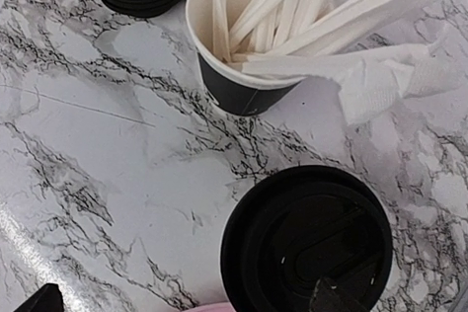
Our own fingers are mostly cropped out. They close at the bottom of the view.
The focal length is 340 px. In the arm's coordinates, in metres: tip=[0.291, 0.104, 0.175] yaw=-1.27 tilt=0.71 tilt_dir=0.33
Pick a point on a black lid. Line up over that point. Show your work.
Black lid: pixel (309, 225)
Where the gripper would land: (191, 252)
Gap right in the image ≈ 0.054 m
Gap up in the image ≈ 0.022 m
Image right, in the arm's axes = (cos(yaw), sin(yaw)) = (cos(-1.27), sin(-1.27)) = (0.296, -0.955)
Image up, in the arm's axes = (-sin(yaw), cos(yaw)) = (0.955, 0.296)
Move = gap right × image right + gap up × image up = 0.054 × (0.296, -0.955) + 0.022 × (0.955, 0.296) = (0.037, -0.045) m
New position = tip + move = (0.291, 0.104) + (0.037, -0.045) = (0.328, 0.059) m
Length of the move = √(0.037² + (-0.045)²) = 0.058 m
Already lined up (within 0.02 m)? 0.058 ≥ 0.02, so no
